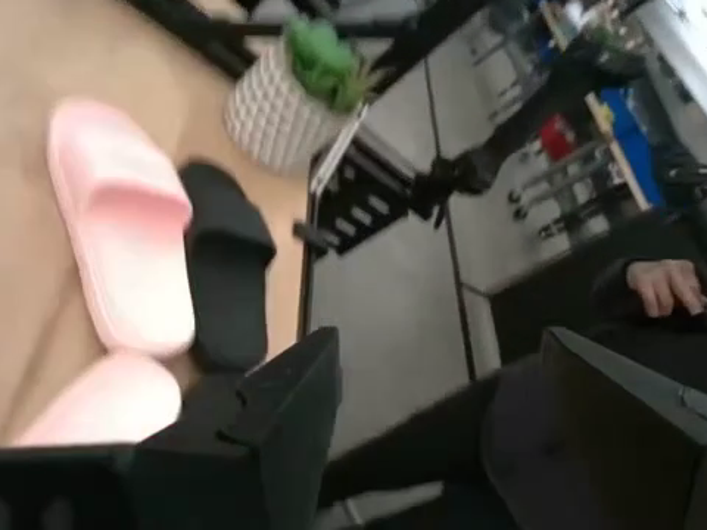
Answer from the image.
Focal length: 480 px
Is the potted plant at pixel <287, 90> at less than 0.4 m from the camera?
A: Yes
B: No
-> B
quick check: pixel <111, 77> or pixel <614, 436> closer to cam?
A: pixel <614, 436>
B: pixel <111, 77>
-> A
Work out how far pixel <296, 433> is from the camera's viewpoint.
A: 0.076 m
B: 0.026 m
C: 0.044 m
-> A
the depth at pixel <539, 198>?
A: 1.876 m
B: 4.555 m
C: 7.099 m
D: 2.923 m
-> D
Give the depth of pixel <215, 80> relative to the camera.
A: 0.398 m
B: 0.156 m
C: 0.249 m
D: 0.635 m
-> D
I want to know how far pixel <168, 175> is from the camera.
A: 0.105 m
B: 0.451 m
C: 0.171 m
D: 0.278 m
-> B
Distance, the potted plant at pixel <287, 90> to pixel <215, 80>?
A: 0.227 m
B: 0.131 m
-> B
